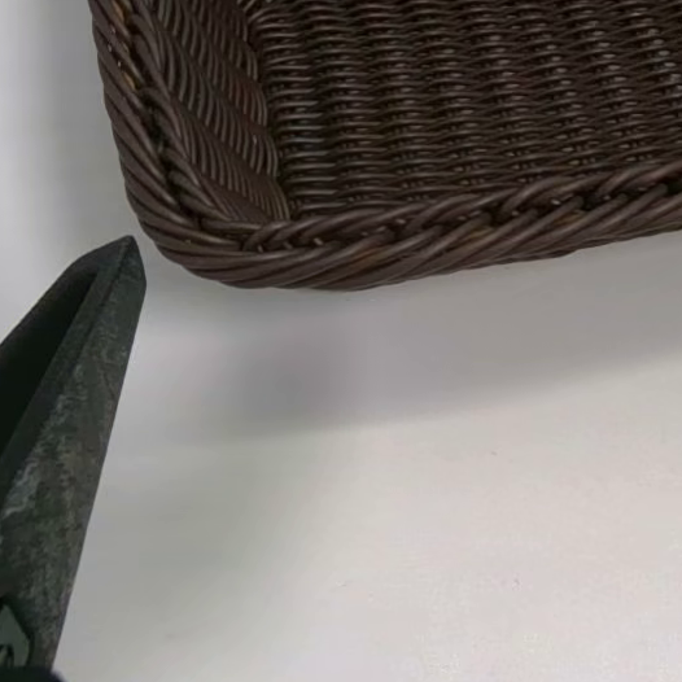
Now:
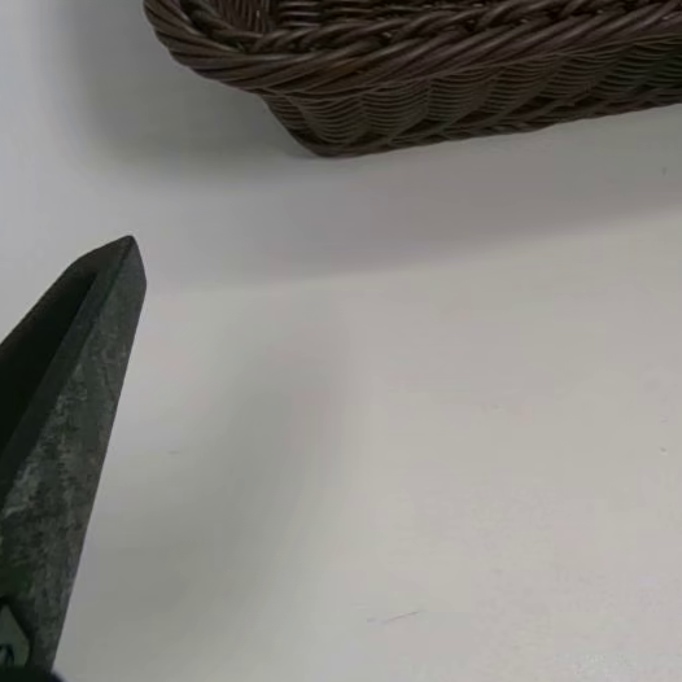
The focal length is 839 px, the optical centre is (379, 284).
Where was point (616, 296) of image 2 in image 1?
[647, 450]
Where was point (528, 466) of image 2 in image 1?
[553, 651]
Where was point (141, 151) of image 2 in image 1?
hidden
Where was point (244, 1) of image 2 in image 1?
[239, 132]
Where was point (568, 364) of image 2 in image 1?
[595, 531]
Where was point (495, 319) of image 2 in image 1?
[516, 478]
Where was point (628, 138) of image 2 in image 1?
[657, 264]
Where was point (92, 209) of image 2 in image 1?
hidden
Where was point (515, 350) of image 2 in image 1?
[537, 515]
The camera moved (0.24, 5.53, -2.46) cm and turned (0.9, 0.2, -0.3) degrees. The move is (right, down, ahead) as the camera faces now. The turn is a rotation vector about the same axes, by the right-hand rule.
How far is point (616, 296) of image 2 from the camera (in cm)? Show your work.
In image 1: (647, 450)
Lens distortion: small
Corrected for the turn = (647, 450) rotated by (-0.9, -0.2, 0.3) degrees = (644, 465)
Disparity in y = 465 - 296 = 169 px
Pixels from centre = 465 - 284 = 181 px
Depth = (focal length × move down - pixels from centre × move ahead) / disparity = (839 × 5.53 - 181 × (-2.46)) / 169 = (4639.67 - (-445.26)) / 169 = 5084.93 / 169 = 30.1 cm
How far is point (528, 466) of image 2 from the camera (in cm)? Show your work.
In image 1: (553, 651)
Lens distortion: small
Corrected for the turn = (553, 651) rotated by (-0.9, -0.2, 0.3) degrees = (549, 667)
Disparity in y = 667 - 466 = 201 px
Pixels from centre = 667 - 284 = 383 px
Depth = (focal length × move down - pixels from centre × move ahead) / disparity = (839 × 5.53 - 383 × (-2.46)) / 201 = (4639.67 - (-942.18)) / 201 = 5581.85 / 201 = 27.8 cm
